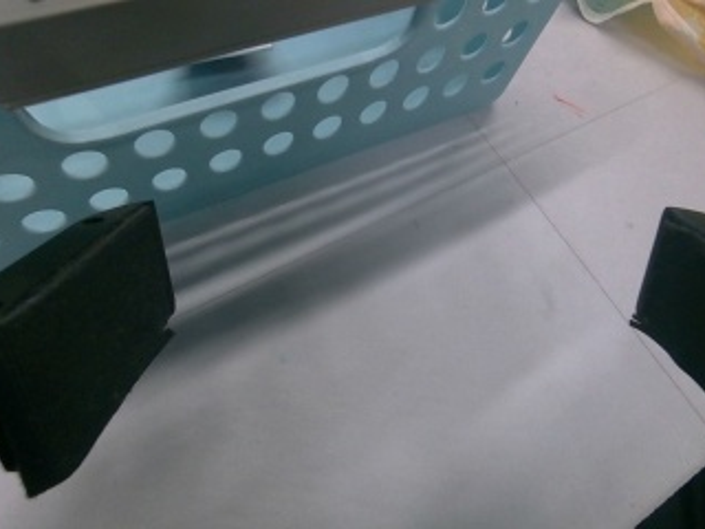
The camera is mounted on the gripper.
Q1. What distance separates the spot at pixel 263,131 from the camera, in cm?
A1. 12.3 cm.

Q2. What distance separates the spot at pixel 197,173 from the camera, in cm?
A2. 12.7 cm.

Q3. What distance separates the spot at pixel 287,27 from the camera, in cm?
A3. 8.0 cm.

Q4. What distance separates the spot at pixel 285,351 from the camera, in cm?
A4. 13.2 cm.

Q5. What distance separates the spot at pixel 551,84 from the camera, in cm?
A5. 18.3 cm.

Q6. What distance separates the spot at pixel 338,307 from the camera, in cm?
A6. 13.8 cm.

